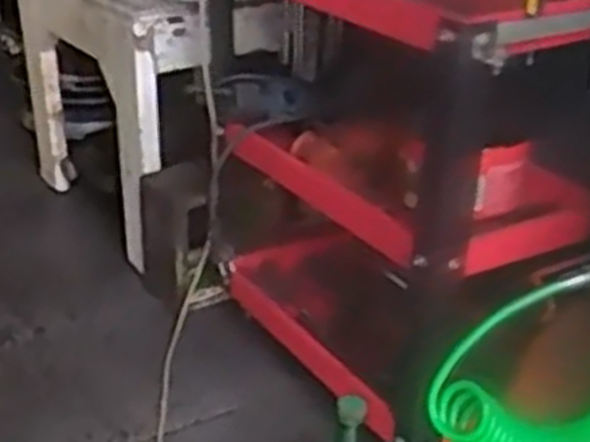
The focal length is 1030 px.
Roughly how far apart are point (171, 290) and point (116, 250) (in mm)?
205

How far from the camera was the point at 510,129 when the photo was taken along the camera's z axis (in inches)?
47.50

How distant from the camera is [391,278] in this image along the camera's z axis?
1374mm

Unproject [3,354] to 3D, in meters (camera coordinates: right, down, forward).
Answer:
(-0.416, 0.189, 1.436)

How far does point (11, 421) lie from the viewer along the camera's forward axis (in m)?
1.315

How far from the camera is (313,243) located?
1.474 meters

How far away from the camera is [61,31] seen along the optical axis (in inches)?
66.61

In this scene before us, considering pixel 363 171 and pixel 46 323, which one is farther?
pixel 46 323

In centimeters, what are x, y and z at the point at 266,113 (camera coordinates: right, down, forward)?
(-3.7, -14.0, 135.5)

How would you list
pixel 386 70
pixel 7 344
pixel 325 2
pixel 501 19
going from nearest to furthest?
1. pixel 501 19
2. pixel 325 2
3. pixel 386 70
4. pixel 7 344

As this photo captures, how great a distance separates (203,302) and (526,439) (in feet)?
2.374

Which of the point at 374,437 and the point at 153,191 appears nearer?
the point at 374,437

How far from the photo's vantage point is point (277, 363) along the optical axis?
1369mm

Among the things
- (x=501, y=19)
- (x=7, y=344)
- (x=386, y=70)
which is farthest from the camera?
(x=7, y=344)

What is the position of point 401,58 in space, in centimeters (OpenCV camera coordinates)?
(12.3, -18.8, 121.8)

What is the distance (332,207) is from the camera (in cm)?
120.3

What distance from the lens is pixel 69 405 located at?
1.344 m

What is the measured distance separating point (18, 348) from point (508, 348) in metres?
0.730

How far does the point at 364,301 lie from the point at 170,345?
28.8cm

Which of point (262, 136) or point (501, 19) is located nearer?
point (501, 19)

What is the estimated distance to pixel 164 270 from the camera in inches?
61.87

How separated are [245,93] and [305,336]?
1.082ft

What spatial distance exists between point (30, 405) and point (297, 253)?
1.428 ft
